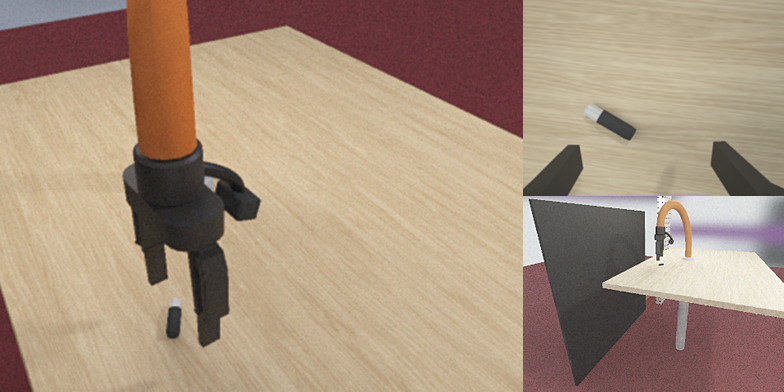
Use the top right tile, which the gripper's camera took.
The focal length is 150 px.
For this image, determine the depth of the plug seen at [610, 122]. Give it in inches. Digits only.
5.9
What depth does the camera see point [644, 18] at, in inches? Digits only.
5.6
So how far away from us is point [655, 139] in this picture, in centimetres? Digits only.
16.9
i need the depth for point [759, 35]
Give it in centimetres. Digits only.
14.6
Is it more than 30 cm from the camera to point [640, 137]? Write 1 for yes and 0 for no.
0
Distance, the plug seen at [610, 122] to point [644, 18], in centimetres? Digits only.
10.1
